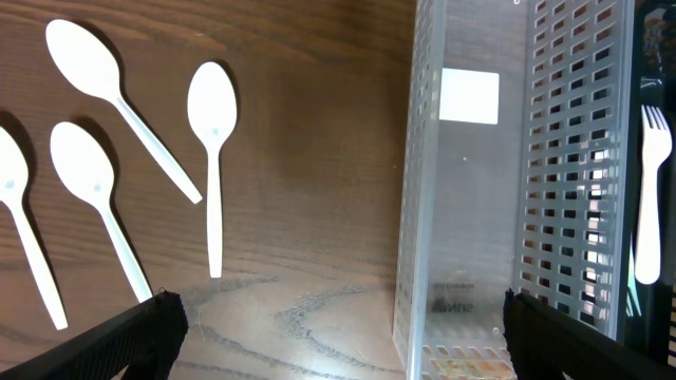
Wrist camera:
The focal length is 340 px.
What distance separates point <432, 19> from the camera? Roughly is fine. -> 21 cm
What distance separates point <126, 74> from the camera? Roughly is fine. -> 27 cm
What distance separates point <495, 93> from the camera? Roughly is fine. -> 30 cm
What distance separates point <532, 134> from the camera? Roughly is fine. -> 30 cm
